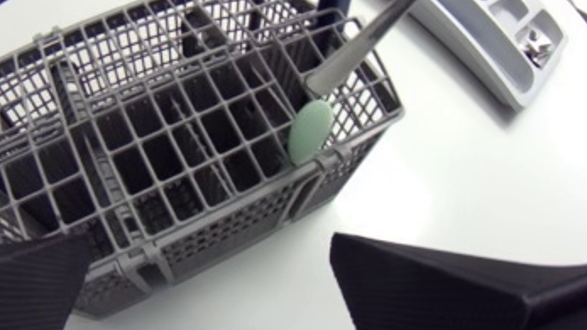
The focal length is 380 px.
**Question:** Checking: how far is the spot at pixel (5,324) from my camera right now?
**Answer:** Roughly 5.3 centimetres.

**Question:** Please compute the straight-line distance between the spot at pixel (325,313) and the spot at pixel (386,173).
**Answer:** Roughly 13.1 centimetres.

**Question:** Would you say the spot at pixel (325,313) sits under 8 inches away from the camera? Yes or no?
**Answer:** No.

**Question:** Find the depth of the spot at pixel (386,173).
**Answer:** Roughly 33.0 centimetres.

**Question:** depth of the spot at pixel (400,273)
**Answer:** Roughly 7.7 centimetres.

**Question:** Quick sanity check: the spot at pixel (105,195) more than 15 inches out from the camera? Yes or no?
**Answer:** No.

